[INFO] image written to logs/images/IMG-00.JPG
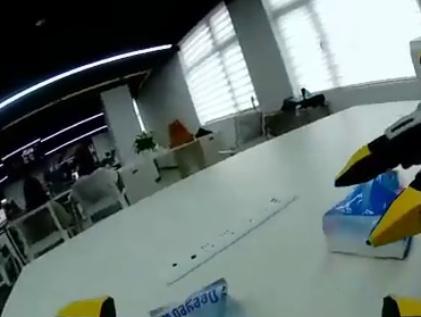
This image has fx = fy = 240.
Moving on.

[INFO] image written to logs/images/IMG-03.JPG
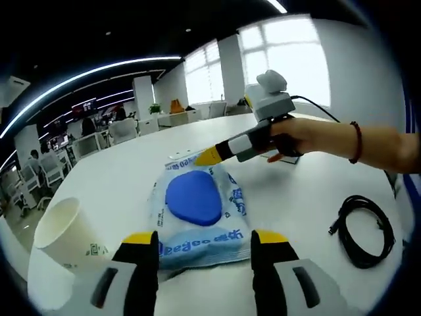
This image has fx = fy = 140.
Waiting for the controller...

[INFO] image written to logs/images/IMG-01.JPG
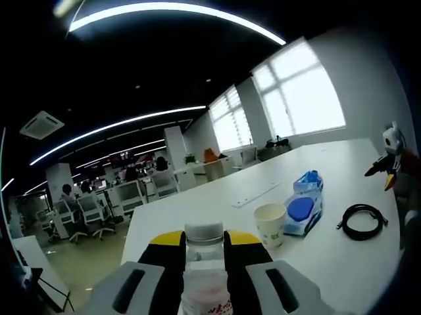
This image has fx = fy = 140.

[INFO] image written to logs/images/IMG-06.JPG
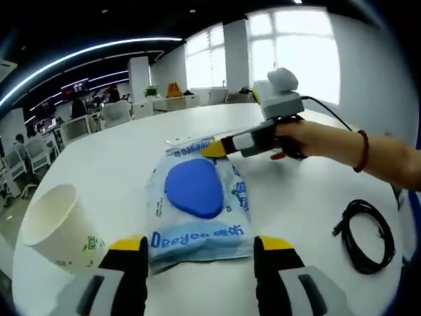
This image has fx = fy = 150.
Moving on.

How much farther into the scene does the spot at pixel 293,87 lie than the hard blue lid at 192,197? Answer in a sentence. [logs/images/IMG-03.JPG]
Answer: The front-to-back separation from the hard blue lid at 192,197 back to the spot at pixel 293,87 is 155.8 cm.
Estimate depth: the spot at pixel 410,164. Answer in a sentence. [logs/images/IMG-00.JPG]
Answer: From where the picture was taken, the spot at pixel 410,164 is about 16.6 cm away.
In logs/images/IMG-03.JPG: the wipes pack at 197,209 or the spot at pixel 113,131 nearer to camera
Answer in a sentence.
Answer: For the wipes pack at 197,209 versus the spot at pixel 113,131, closer to the camera is the wipes pack at 197,209.
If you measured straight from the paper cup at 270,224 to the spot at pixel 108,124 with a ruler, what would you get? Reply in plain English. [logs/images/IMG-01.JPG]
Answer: Straight-line distance, the paper cup at 270,224 to the spot at pixel 108,124: 463.5 cm.
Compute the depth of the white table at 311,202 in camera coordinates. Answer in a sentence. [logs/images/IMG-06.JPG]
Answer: The white table at 311,202 has a depth from the camera of 17.6 cm.
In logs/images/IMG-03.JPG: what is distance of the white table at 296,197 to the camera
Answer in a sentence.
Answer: Looking through the camera, the white table at 296,197 is about 18.4 cm away.
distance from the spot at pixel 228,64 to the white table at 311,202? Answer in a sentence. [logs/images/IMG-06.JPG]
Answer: A string stretched from the spot at pixel 228,64 to the white table at 311,202 would measure 332.0 cm.
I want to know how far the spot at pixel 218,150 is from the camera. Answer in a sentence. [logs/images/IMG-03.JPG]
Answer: The distance from the camera to the spot at pixel 218,150 is 23.4 cm.
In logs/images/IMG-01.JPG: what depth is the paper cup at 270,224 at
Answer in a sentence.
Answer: From where the picture was taken, the paper cup at 270,224 is about 22.7 cm away.
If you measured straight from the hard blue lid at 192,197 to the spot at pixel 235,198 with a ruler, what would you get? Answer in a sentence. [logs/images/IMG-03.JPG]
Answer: The spot at pixel 235,198 lies at a distance from the hard blue lid at 192,197 of about 5.7 cm.
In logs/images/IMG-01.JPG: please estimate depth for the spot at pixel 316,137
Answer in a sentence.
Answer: Measured from the camera, the spot at pixel 316,137 is 193.5 cm away.
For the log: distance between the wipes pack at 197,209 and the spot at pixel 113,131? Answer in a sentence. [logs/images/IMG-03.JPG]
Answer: As the crow flies, the wipes pack at 197,209 to the spot at pixel 113,131 is 249.4 cm.
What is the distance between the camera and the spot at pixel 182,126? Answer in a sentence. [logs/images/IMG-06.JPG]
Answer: By my estimate, the spot at pixel 182,126 is 54.5 cm from the camera.
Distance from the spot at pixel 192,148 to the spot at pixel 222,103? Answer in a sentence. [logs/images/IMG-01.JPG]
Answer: distance from the spot at pixel 222,103 to the spot at pixel 192,148 is roughly 254.9 cm
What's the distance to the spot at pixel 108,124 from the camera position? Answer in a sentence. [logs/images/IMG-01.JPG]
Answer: The camera sees the spot at pixel 108,124 at a depth of 333.5 cm.
